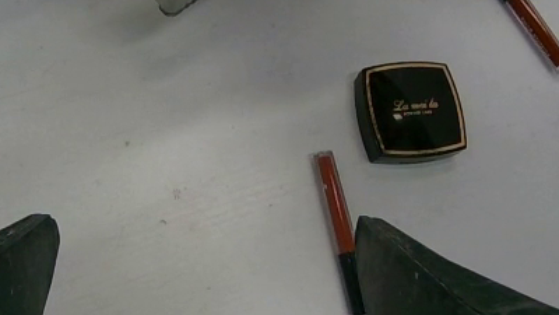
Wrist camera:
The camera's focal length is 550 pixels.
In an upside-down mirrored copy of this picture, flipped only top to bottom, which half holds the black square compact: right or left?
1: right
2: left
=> 1
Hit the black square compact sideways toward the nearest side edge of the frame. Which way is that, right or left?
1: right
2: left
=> 1
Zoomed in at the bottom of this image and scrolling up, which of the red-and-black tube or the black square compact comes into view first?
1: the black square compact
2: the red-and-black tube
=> 2
